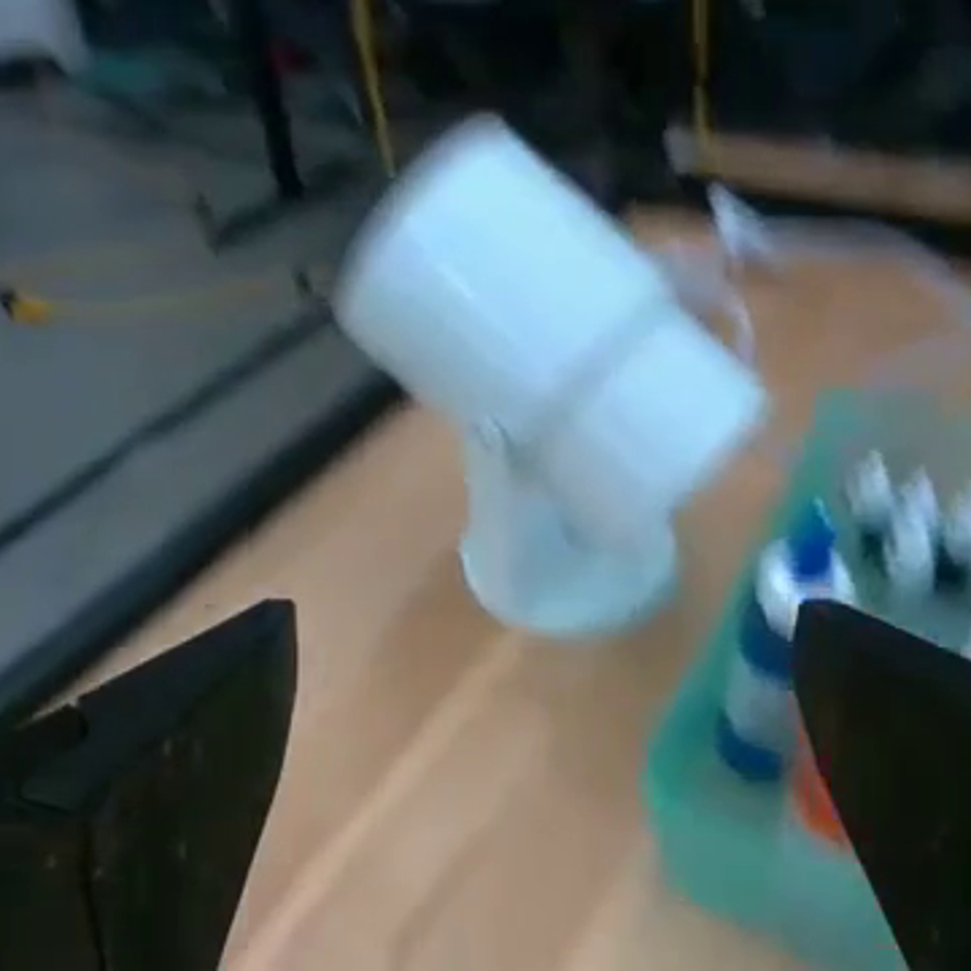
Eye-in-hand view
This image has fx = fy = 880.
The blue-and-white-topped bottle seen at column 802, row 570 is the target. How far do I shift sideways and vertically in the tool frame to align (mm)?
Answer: 95mm right, then 63mm down
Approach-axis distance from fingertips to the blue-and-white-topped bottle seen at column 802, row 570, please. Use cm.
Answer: Approx. 15.8cm
